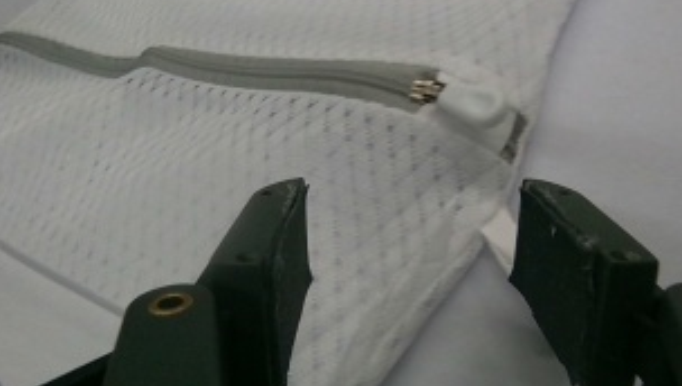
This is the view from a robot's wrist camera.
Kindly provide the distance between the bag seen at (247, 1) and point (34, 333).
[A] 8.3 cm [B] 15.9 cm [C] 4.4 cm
[B]
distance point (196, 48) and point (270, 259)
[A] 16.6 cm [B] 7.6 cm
[A]
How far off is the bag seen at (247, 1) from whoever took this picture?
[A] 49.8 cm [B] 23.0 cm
[B]
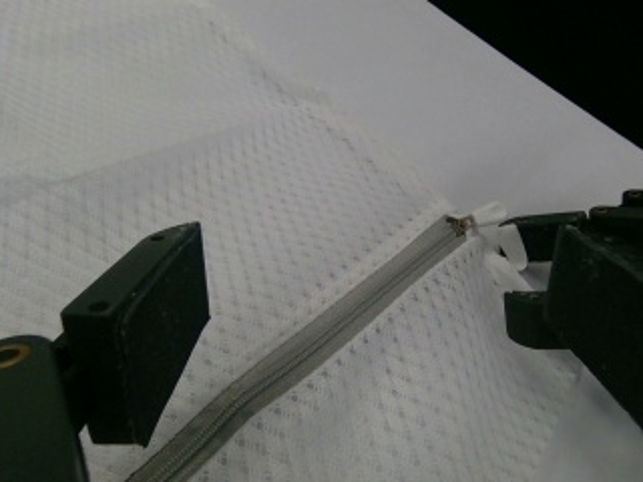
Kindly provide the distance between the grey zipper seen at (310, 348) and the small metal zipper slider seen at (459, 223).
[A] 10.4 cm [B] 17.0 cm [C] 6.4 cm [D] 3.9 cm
[A]
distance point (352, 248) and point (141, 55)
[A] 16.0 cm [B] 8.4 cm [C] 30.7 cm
[A]
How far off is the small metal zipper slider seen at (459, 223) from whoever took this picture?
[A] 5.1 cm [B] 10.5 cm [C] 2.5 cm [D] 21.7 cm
[D]
